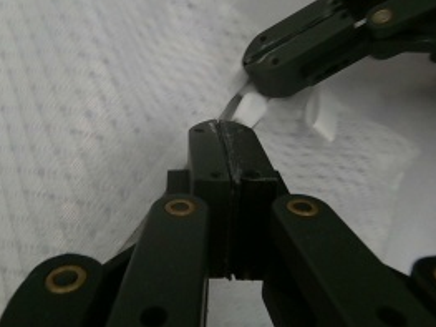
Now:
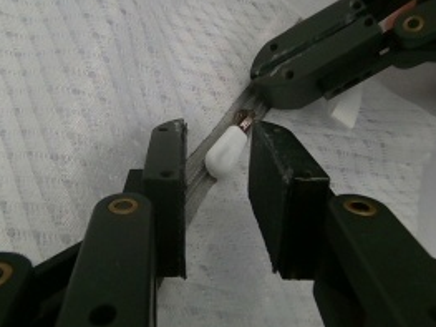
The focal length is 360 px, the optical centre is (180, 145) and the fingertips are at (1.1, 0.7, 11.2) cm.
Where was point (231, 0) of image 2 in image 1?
[204, 30]
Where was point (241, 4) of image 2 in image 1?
[214, 34]
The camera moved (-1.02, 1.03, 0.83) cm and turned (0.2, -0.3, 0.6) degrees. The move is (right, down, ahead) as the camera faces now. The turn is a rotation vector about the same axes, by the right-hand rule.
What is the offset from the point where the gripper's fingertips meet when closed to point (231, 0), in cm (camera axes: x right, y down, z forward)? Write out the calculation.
In image 1: (204, 30)
Lens distortion: small
Corrected for the turn = (204, 30) rotated by (-0.2, 0.3, -0.6) degrees = (205, 31)
Shift in y = 31 − 0 = 31 px
Pixels from centre = 31 − 145 = -114 px
Depth = (focal length × move down − pixels from centre × move ahead) / shift = (360 × 1.03 − (-114) × 0.83) / 31 = (370.8 − (-94.62)) / 31 = 465.42 / 31 = 15.0 cm
Right of the camera = (x − centre x) × depth / focal length = (231 − 180) × 15.0 / 360 = 2.1 cm
Down from the camera = (y − centre y) × depth / focal length = (0 − 145) × 15.0 / 360 = -6.0 cm
Offset = (right, down, depth) − fingertips = (2.1, -6.0, 15.0) − (1.1, 0.7, 11.2) = (1.0, -6.7, 3.8) cm
Is that point where the fingertips would close? no
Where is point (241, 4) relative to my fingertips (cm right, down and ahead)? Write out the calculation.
In image 1: (214, 34)
Lens distortion: small
Corrected for the turn = (214, 34) rotated by (-0.2, 0.3, -0.6) degrees = (215, 35)
Shift in y = 35 − 4 = 31 px
Pixels from centre = 35 − 145 = -110 px
Depth = (focal length × move down − pixels from centre × move ahead) / shift = (360 × 1.03 − (-110) × 0.83) / 31 = (370.8 − (-91.3)) / 31 = 462.1 / 31 = 14.9 cm
Right of the camera = (x − centre x) × depth / focal length = (241 − 180) × 14.9 / 360 = 2.5 cm
Down from the camera = (y − centre y) × depth / focal length = (4 − 145) × 14.9 / 360 = -5.8 cm
Offset = (right, down, depth) − fingertips = (2.5, -5.8, 14.9) − (1.1, 0.7, 11.2) = (1.4, -6.5, 3.7) cm
Is that point where the fingertips would close? no
